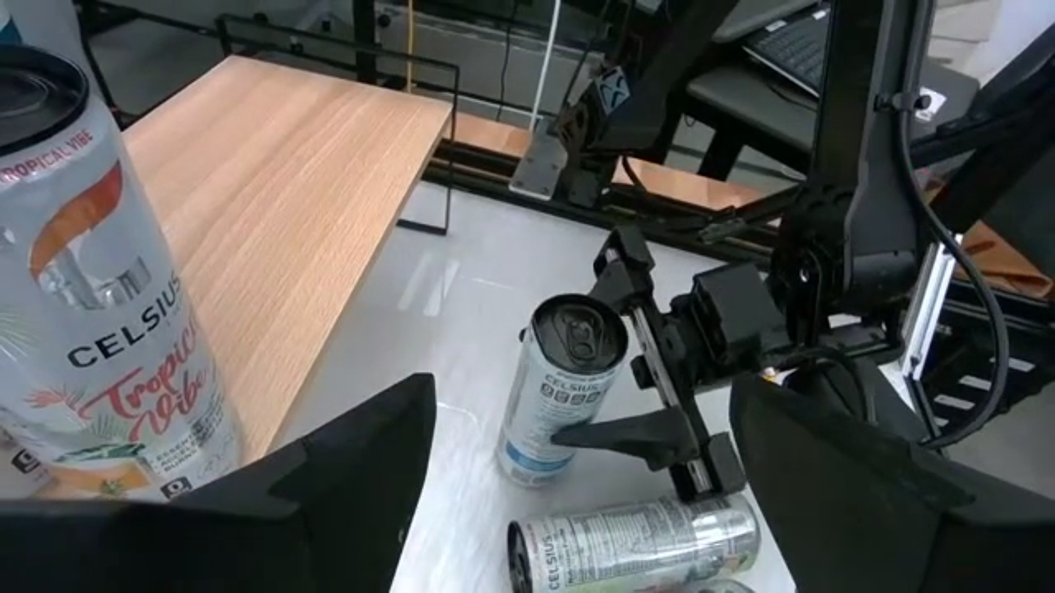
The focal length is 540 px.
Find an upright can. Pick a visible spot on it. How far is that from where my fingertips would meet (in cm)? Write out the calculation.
Where the fingertips would meet: pixel (581, 393), depth ≈ 11.0 cm
Upright can: pixel (557, 392), depth ≈ 29.6 cm
Ahead = object depth - fingertip depth = 29.6 - 11.0 = 18.6 cm
Right of the fingertips ≈ 0.4 cm
Down from the fingertips ≈ 3.2 cm
Straight-line distance = √(ahead² + right² + down²) = √(18.6² + 0.4² + 3.2²) = 18.9 cm
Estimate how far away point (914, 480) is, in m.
0.062
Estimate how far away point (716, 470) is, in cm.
29.2
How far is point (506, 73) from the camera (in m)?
2.540
